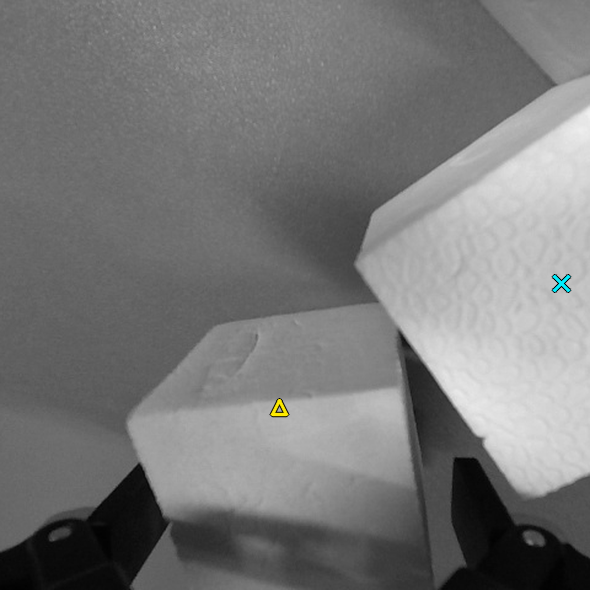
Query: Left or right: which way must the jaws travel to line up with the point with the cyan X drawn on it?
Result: right
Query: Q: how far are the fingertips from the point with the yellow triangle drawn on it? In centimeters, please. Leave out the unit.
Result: 7.9
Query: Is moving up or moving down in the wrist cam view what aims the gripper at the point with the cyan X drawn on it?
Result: up
